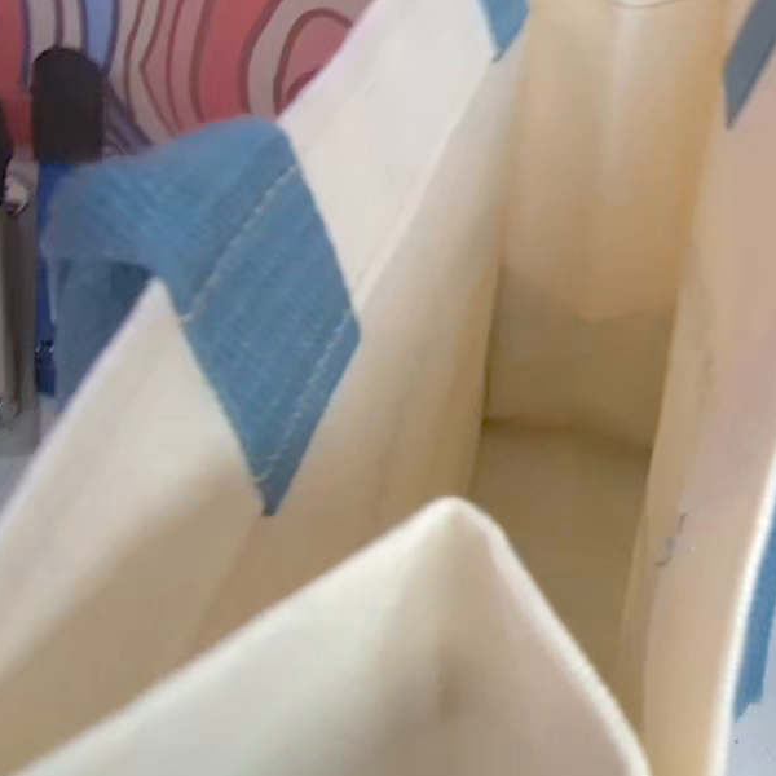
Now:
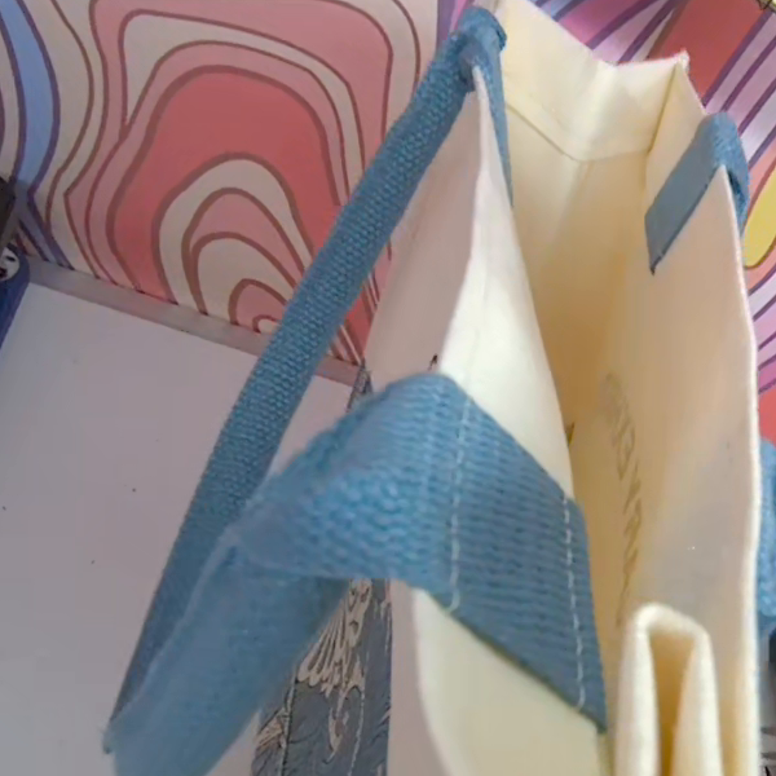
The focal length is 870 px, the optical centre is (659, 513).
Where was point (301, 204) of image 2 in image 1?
hidden
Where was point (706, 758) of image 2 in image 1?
moved
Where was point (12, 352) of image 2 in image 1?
hidden
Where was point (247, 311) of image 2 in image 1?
hidden
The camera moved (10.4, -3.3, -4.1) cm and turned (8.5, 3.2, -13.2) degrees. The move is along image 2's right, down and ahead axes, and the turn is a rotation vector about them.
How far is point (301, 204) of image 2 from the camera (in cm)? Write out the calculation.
Match in image 1: hidden, so can't triangulate
Estimated depth: about 53.1 cm
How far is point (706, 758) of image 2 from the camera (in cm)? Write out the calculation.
Match in image 1: it moved, so can't triangulate
Estimated depth: about 7.8 cm
